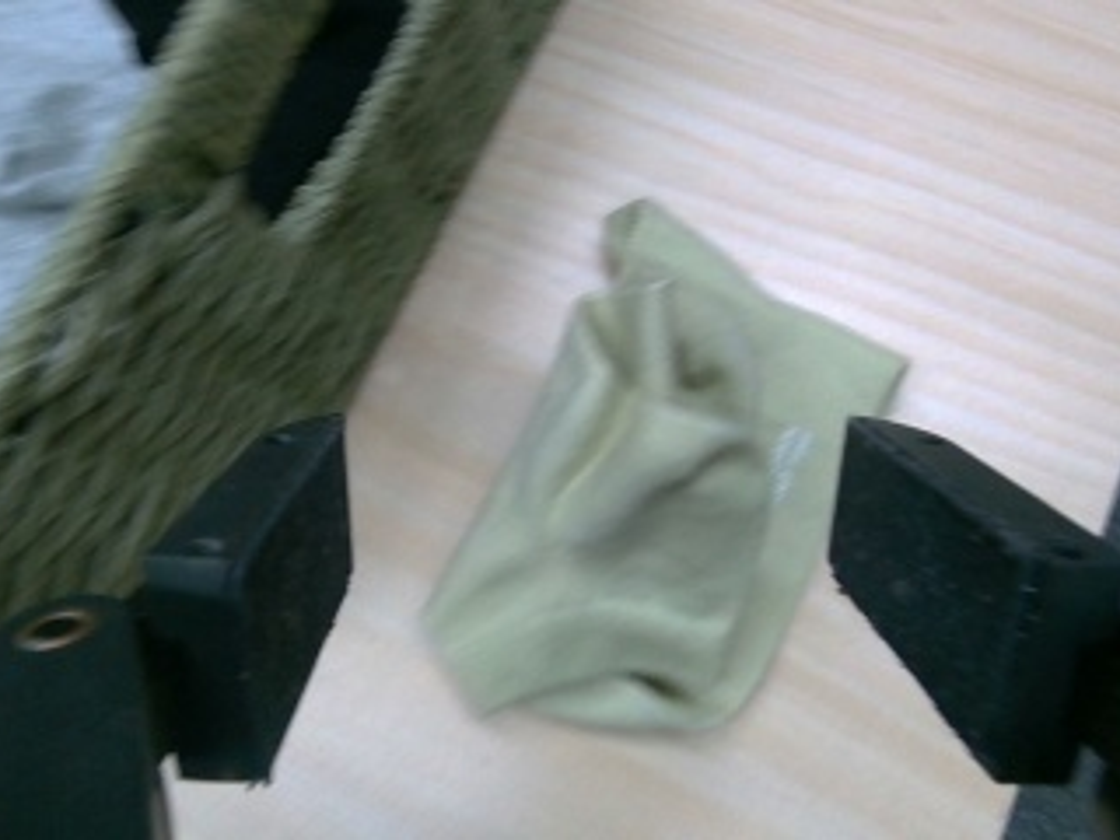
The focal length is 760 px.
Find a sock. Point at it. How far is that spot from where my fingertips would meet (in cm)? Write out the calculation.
Where the fingertips would meet: at (587, 463), depth ≈ 11.2 cm
Sock: at (614, 603), depth ≈ 17.8 cm
Forward = object depth − fingertip depth = 17.8 − 11.2 = 6.6 cm
Right of the fingertips ≈ 1.2 cm
Down from the fingertips ≈ 3.7 cm
Total distance = √(forward² + right² + down²) = √(6.6² + 1.2² + 3.7²) = 7.7 cm
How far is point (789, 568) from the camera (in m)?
0.201
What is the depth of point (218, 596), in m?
0.066
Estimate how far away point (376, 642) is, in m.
0.207
